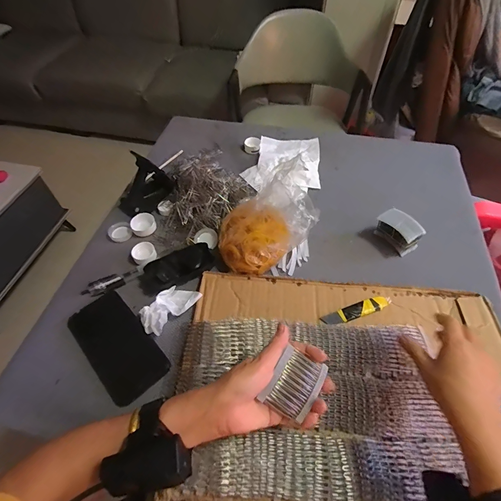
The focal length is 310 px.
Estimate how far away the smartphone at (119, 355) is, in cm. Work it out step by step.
Opposite edges: (89, 303), (147, 390)
Real size parallel to the image plane ≈ 15.1 cm
Size in pixels = √((147 − 89)² + (390 − 303)²) = 105 px
Distance = focal length × real size ÷ size in pixels = 310 × 15.1 ÷ 105 = 44.6 cm
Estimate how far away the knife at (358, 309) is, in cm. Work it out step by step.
Opposite edges: (322, 322), (388, 299)
Real size parallel to the image plane ≈ 10.3 cm
Size in pixels = √((388 − 322)² + (322 − 299)²) = 70 px
Distance = focal length × real size ÷ size in pixels = 310 × 10.3 ÷ 70 = 45.6 cm
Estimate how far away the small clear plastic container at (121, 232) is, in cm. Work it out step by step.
Opposite edges: (106, 233), (132, 233)
Real size parallel to the image plane ≈ 4.7 cm
Size in pixels = 132 − 106 = 26 px
Distance = focal length × real size ÷ size in pixels = 310 × 4.7 ÷ 26 = 56.0 cm
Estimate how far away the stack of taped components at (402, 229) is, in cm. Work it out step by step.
Opposite edges: (379, 215), (416, 247)
Real size parallel to the image plane ≈ 8.5 cm
Size in pixels = √((416 − 379)² + (247 − 215)²) = 49 px
Distance = focal length × real size ÷ size in pixels = 310 × 8.5 ÷ 49 = 53.8 cm
